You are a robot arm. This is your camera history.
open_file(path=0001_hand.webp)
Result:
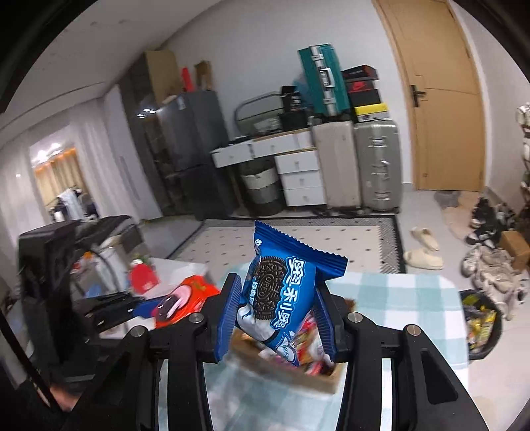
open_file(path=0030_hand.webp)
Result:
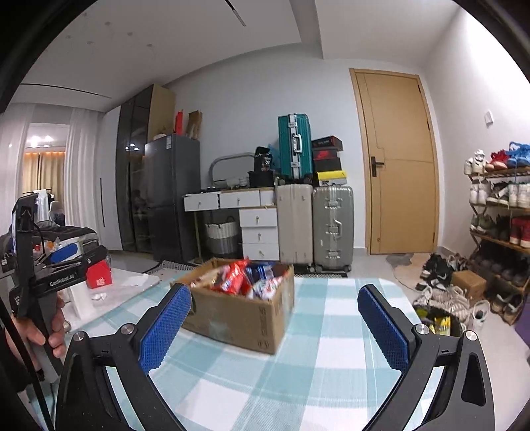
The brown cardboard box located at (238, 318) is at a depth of 0.315 m.
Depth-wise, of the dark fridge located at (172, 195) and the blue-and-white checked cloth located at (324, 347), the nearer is the blue-and-white checked cloth.
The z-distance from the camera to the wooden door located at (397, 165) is 2.053 m.
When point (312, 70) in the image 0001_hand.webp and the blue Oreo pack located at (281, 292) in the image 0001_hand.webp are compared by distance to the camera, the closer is the blue Oreo pack located at (281, 292) in the image 0001_hand.webp.
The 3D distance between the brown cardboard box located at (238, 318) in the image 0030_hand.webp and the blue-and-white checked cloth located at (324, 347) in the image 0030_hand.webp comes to 0.174 m.
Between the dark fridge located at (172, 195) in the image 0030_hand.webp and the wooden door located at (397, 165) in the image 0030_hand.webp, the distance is 2.815 m.
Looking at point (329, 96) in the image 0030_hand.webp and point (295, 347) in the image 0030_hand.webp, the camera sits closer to point (295, 347) in the image 0030_hand.webp.
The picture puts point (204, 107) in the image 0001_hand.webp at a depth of 2.090 m.
